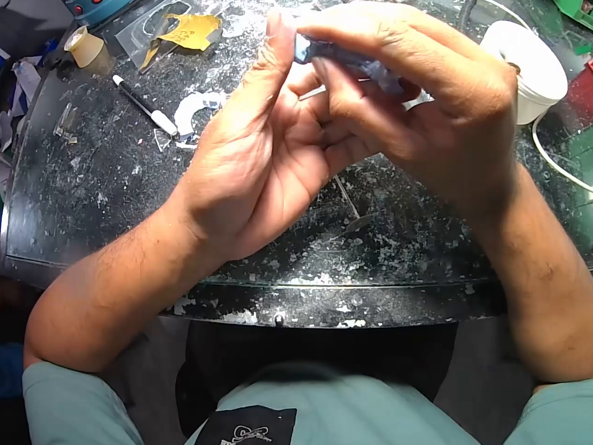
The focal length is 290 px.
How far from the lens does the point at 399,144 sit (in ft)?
0.39

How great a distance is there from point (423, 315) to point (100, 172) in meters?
0.33

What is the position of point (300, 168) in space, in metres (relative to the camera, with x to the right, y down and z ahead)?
(0.002, -0.032, 0.167)

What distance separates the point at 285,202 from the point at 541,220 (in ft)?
0.54

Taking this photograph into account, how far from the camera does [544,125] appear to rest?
0.680ft

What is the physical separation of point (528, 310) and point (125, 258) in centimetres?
27.6

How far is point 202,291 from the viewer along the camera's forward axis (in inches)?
8.62

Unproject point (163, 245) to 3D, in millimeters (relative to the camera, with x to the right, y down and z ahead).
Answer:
(-77, 13, 151)

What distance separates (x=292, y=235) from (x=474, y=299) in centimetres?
15.8

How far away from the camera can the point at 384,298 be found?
20.4 centimetres

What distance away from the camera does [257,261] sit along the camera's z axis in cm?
21.5

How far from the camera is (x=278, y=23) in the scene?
106 millimetres

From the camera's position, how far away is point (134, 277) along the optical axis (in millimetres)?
152

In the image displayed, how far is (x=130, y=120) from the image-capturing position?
9.82 inches

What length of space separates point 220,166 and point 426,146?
0.305 feet

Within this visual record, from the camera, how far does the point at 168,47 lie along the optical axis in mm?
258

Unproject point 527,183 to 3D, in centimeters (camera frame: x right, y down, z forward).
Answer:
(14.4, -2.6, 13.4)
